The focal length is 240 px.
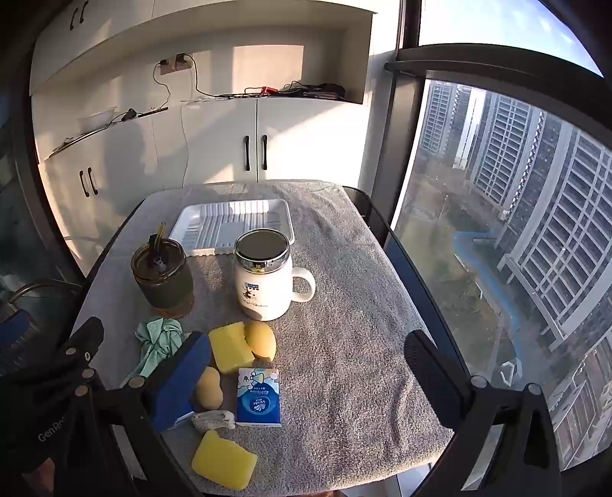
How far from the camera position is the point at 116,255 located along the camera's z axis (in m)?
0.44

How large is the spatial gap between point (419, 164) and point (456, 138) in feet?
0.68

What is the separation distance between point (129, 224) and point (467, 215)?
1137 mm

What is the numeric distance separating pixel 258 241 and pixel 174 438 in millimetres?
297

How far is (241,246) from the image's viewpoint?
305 millimetres

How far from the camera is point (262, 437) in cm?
22.9

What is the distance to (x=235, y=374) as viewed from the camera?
0.29m

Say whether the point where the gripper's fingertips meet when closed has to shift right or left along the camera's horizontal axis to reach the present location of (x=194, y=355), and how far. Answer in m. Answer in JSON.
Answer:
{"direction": "left", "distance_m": 0.051}

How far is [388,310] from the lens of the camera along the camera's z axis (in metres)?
0.39

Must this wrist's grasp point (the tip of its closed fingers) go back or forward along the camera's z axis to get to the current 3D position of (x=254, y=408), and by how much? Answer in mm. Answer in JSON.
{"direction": "forward", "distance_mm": 106}

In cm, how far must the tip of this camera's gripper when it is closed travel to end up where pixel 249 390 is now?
18.3

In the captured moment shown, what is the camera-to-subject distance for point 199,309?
1.196 feet

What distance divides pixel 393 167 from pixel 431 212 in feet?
1.14

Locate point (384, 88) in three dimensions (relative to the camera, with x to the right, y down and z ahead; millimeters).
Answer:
(274, -627, 620)

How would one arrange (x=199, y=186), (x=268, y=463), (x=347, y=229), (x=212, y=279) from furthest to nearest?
(x=199, y=186) → (x=347, y=229) → (x=212, y=279) → (x=268, y=463)

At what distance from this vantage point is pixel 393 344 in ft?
1.12

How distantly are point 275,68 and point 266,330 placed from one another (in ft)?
3.77

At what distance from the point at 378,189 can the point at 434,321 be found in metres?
0.61

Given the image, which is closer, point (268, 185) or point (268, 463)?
point (268, 463)

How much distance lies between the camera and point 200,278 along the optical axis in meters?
0.41

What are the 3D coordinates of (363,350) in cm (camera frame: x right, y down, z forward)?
(8.5, 12.9, 33.1)

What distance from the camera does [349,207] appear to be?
0.66 meters

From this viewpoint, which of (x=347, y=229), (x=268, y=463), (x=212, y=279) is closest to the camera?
(x=268, y=463)

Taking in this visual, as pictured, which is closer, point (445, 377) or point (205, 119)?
point (445, 377)

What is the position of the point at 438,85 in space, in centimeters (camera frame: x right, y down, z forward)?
(49.3, -67.2, 57.5)

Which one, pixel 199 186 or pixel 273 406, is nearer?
pixel 273 406

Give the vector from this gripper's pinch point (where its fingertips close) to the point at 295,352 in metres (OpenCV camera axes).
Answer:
(-0.018, 0.090, 0.196)
